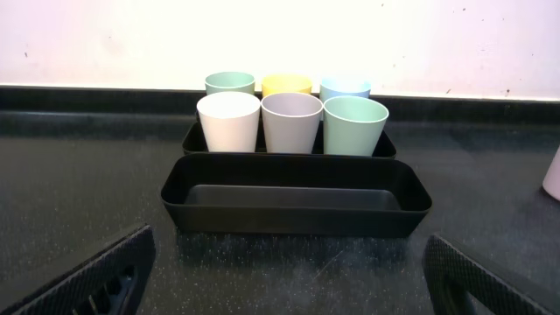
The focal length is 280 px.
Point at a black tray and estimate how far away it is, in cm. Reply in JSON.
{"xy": [234, 192], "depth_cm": 33.7}
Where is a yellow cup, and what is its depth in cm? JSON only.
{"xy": [278, 83], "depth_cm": 45.7}
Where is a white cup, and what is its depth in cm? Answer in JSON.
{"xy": [228, 108], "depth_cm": 36.0}
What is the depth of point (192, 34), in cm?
47.1
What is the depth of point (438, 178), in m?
0.38
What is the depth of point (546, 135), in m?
0.49
